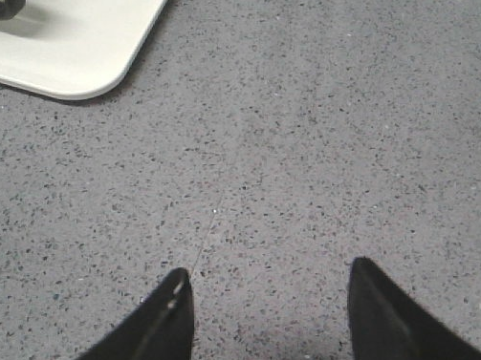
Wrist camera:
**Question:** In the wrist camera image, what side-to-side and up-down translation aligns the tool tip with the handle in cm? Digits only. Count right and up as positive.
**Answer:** -16.9, 6.5

